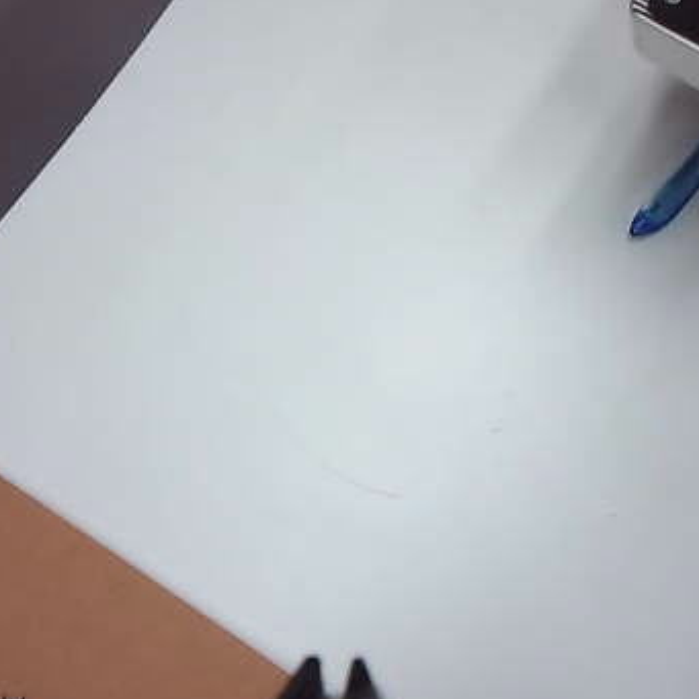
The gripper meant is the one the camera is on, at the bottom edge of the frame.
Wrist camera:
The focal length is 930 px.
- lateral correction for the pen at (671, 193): right
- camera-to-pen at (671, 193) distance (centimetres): 44
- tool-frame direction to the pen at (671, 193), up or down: down
